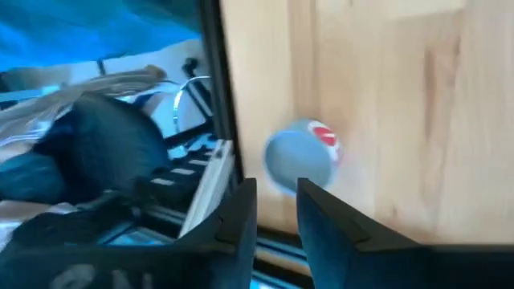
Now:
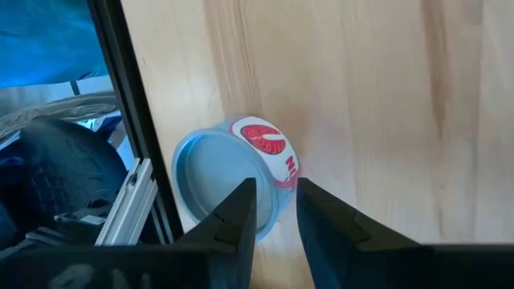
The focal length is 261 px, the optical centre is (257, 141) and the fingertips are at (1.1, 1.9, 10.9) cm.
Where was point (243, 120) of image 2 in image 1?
[312, 123]
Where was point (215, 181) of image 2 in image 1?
[291, 158]
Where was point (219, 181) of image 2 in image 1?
[293, 158]
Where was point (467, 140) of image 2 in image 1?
[441, 146]
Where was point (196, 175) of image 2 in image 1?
[277, 154]
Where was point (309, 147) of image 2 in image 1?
[350, 141]
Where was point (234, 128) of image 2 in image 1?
[309, 128]
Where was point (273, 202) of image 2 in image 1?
[330, 172]
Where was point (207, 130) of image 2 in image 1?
[291, 130]
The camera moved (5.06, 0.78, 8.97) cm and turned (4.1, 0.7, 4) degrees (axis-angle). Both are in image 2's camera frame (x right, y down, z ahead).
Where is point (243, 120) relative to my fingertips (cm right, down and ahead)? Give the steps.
Same point in image 1: (312, 123)
Lens distortion: small
Without the rotation = (312, 123) rotated by (-4.1, -0.7, -4) degrees = (308, 138)
Disparity in x = 308 - 243 = 65 px
Pixels from centre = 308 - 257 = 51 px
Depth = (focal length * move right - pixels from centre * move ahead) / disparity = (261 * 5.06 - 51 * 8.97) / 65 = (1320.66 - 457.47) / 65 = 863.19 / 65 = 13.3 cm
Right of the camera = (x - centre x) * depth / focal length = (243 - 257) * 13.3 / 261 = -0.7 cm
Down from the camera = (y - centre y) * depth / focal length = (120 - 141) * 13.3 / 261 = -1.1 cm
From the fingertips = (right, down, depth) - fingertips = (-0.7, -1.1, 13.3) - (1.1, 1.9, 10.9) = (-1.8, -3.0, 2.4) cm
Between the fingers? no
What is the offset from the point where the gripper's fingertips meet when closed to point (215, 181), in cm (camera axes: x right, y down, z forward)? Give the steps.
Same point in image 1: (291, 158)
Lens distortion: small
Without the rotation = (291, 158) rotated by (-4.1, -0.7, -4) degrees = (290, 174)
Disparity in x = 290 - 215 = 75 px
Pixels from centre = 290 - 257 = 33 px
Depth = (focal length * move right - pixels from centre * move ahead) / disparity = (261 * 5.06 - 33 * 8.97) / 75 = (1320.66 - 296.01) / 75 = 1024.65 / 75 = 13.7 cm
Right of the camera = (x - centre x) * depth / focal length = (215 - 257) * 13.7 / 261 = -2.2 cm
Down from the camera = (y - centre y) * depth / focal length = (181 - 141) * 13.7 / 261 = 2.1 cm
From the fingertips = (right, down, depth) - fingertips = (-2.2, 2.1, 13.7) - (1.1, 1.9, 10.9) = (-3.3, 0.2, 2.8) cm
Between the fingers? no
